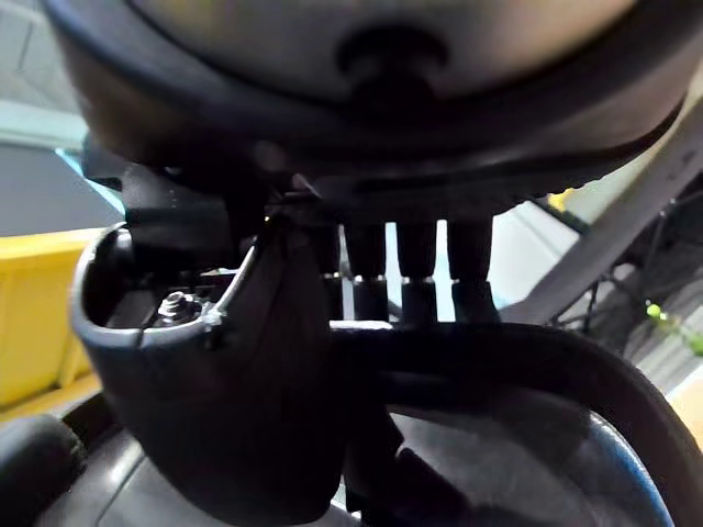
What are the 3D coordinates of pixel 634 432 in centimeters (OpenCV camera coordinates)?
(7.1, 4.2, 8.6)

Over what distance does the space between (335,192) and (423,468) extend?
8.4cm

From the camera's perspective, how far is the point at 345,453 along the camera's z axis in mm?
95

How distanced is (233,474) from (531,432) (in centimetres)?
7.9

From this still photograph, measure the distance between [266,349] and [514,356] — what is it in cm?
7.3

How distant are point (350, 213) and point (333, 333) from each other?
0.142 feet

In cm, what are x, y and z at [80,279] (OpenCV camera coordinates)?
(-5.3, 0.2, 6.3)

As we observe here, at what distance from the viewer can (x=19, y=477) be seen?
8.3 centimetres

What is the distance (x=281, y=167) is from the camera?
63 millimetres

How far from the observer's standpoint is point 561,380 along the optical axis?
0.315ft

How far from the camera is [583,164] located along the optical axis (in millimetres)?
67

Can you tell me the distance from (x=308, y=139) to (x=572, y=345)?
9.1cm

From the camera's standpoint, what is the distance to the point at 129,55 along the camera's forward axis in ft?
0.16

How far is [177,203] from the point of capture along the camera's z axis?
0.07 metres

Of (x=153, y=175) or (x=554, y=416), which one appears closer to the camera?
(x=153, y=175)

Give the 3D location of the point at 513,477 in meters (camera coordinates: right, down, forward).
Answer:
(0.043, 0.058, 0.092)

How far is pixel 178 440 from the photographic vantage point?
0.06 metres

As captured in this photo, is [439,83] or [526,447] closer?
[439,83]

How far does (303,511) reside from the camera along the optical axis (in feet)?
0.26

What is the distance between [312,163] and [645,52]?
0.06 meters

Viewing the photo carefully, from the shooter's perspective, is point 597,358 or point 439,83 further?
point 597,358
